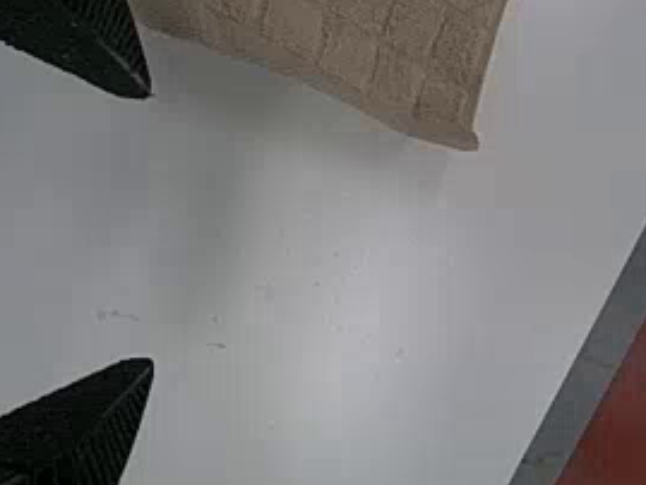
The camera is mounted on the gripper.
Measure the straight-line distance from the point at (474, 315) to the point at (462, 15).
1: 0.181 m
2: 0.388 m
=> 1
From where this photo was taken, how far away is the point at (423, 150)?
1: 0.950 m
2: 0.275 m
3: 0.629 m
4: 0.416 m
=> 2
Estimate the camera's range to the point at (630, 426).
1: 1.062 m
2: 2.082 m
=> 2
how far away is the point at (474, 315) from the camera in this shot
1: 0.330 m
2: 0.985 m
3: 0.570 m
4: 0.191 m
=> 1
